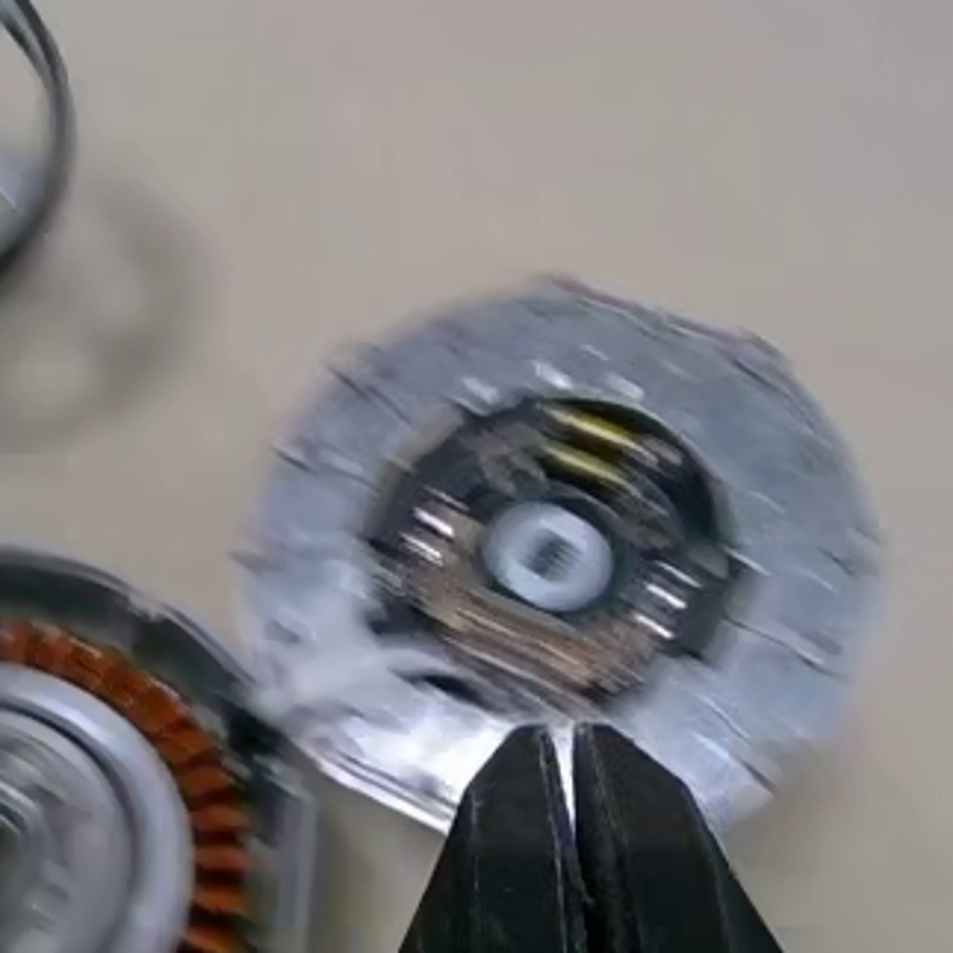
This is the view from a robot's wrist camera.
Prompt: Could you estimate how far the lid is from the camera, in cm? Number only.
Response: 16.8

Prompt: Width of the lid greater than 5 centimeters?
Response: Yes.

